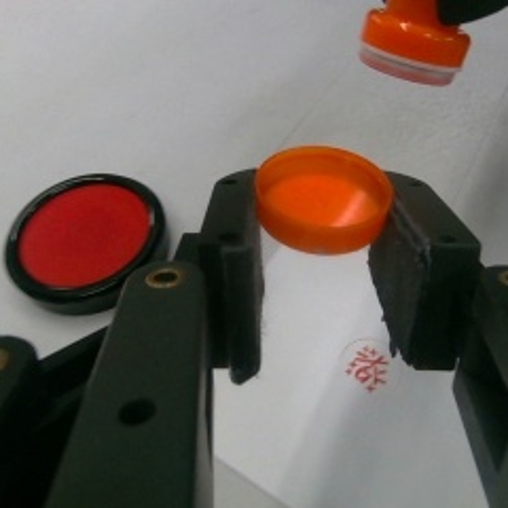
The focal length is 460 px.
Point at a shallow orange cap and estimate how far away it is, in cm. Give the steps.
Pixel: (324, 195)
Endpoints: (257, 201), (392, 201)
Size in pixels = 392 - 257 = 135 px
Real size ~ 2.5 cm
Depth = focal length * real size / size in pixels = 460 * 2.5 / 135 = 8.5 cm
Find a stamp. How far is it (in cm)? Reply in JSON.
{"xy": [413, 43], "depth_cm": 10.5}
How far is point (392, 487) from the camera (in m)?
0.15
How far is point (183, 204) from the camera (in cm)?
22.3
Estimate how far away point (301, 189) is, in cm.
8.7
